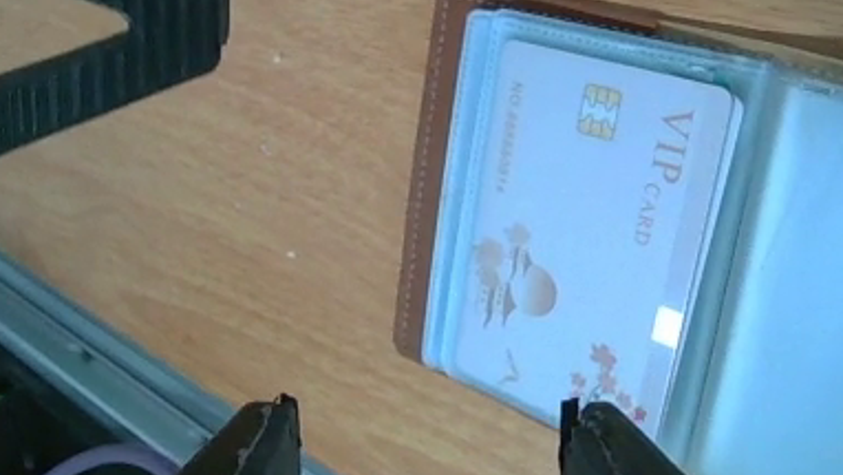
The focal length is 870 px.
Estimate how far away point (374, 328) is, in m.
0.26
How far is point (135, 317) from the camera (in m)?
0.33
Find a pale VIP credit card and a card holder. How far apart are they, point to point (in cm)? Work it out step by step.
Pale VIP credit card: pixel (603, 169), depth: about 19.0 cm
Card holder: pixel (711, 398), depth: about 18.3 cm
Offset in the image plane: about 5.3 cm
Depth offset = 19.0 - 18.3 = 0.7 cm
Total distance = sqrt(offset in the image plane^2 + depth offset^2) = sqrt(5.3^2 + 0.7^2) = 5.3 cm
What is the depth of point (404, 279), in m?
0.24
